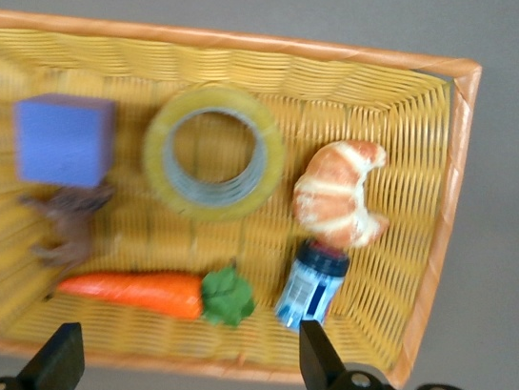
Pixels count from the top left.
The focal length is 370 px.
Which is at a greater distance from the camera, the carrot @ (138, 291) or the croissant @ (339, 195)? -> The carrot is the more distant one.
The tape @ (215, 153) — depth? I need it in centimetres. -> 34.3 cm, roughly.
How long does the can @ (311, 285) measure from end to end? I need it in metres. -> It comes to about 0.081 m.
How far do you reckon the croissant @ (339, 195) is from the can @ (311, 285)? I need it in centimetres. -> Just about 8.5 cm.
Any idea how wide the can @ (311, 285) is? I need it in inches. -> Close to 1.7 in.
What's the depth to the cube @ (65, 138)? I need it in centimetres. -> It's about 27.4 cm away.
